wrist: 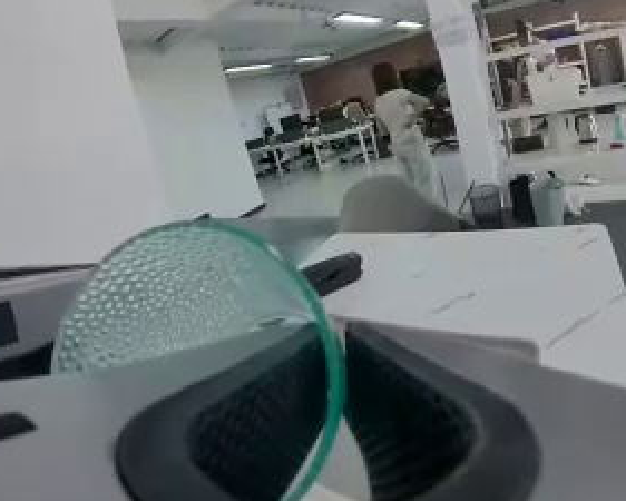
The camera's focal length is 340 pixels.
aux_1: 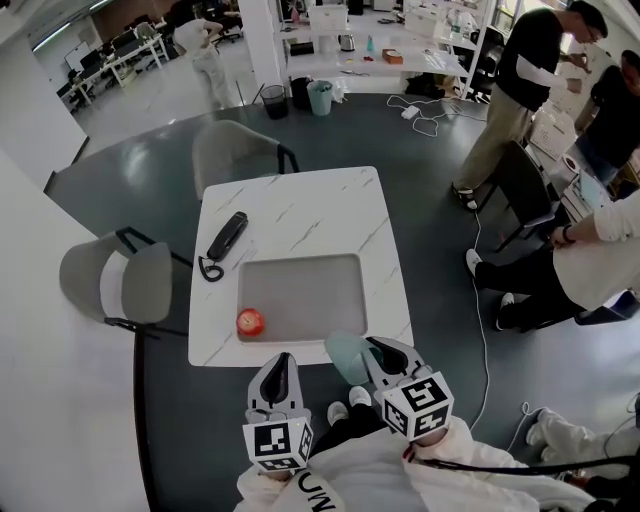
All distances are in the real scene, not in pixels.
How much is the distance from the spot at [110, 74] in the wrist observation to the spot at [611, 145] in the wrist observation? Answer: 10.1 feet
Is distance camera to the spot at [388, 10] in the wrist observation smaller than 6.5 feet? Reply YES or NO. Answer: NO
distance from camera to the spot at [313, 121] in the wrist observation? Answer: 19.6 feet
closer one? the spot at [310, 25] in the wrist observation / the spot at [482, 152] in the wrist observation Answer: The spot at [482, 152] in the wrist observation
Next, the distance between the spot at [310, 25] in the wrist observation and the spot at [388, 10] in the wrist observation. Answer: 4.7 feet
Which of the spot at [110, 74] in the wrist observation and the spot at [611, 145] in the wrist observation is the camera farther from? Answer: The spot at [611, 145] in the wrist observation
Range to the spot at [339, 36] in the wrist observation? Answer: 17.0 feet
